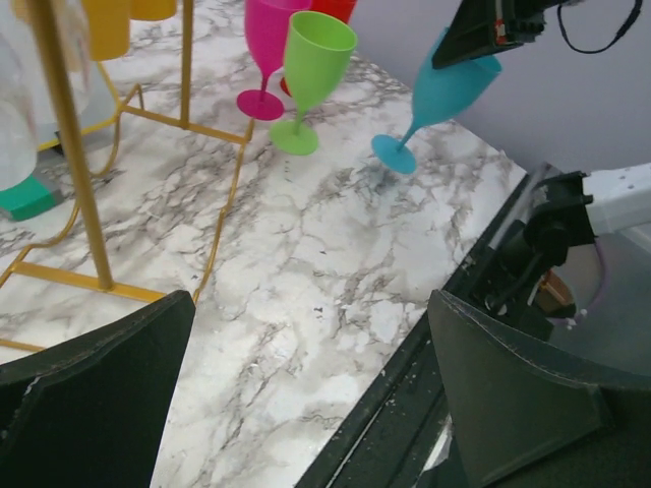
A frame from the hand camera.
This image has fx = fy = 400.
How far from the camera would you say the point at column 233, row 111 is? 23.5 inches
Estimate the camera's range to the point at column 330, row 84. 19.6 inches
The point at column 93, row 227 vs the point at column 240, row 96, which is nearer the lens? the point at column 93, row 227
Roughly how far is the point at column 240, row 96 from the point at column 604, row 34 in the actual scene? 22.4 inches
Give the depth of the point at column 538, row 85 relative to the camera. 27.4 inches
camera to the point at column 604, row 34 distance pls 23.9 inches
